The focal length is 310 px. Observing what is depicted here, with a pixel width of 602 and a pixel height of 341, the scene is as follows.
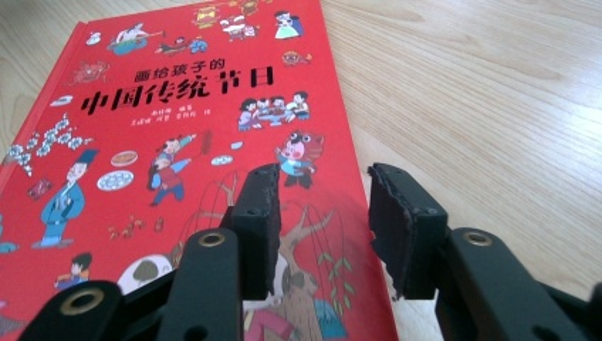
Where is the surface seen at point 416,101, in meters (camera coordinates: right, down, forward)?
(0.061, -0.036, 0.161)

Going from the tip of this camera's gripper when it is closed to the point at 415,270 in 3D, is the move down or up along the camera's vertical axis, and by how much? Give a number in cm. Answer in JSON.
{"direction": "down", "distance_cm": 1.7}

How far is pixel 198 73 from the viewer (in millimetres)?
176

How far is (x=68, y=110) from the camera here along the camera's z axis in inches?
6.78

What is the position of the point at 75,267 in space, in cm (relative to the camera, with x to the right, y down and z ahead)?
(-8.7, 3.8, 11.9)

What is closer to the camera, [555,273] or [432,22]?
[555,273]

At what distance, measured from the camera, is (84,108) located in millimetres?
171

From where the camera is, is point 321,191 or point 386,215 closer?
point 386,215

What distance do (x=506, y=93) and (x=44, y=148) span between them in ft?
0.784

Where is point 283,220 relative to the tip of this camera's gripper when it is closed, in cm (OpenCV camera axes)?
(-1.5, 1.3, 0.8)

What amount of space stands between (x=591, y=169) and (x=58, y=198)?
9.17 inches

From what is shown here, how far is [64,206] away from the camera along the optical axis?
0.445 ft

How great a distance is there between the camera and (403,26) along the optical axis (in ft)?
0.644

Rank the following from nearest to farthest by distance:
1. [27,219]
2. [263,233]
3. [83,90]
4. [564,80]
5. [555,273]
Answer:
[263,233] → [555,273] → [27,219] → [564,80] → [83,90]

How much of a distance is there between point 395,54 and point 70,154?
0.604 ft

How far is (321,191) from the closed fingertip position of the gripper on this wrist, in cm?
1.4

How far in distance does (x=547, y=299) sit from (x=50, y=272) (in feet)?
0.510

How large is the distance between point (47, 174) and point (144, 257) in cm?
7.5

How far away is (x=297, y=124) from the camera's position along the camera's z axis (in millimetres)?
147

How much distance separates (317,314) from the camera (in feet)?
0.332

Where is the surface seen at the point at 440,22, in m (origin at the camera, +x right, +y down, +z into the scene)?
(0.089, -0.094, 0.195)

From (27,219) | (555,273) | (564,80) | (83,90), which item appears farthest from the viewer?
(83,90)

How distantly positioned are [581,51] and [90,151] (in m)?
0.264

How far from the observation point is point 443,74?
16.9cm

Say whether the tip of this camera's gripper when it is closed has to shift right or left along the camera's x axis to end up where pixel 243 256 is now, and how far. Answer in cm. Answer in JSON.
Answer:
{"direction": "left", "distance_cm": 2.2}

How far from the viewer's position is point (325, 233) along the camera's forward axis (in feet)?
0.381
